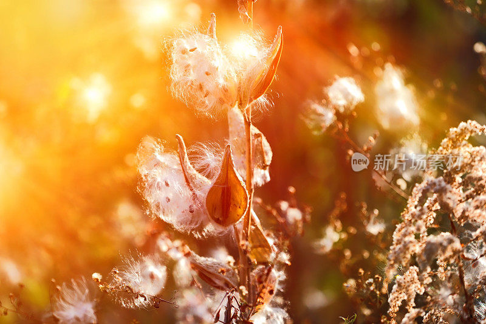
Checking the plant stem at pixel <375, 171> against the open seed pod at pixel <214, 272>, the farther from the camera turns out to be the plant stem.
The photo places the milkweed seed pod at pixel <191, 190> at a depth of 0.576 m.
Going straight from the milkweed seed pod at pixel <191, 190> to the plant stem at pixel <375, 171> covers 0.305 m.
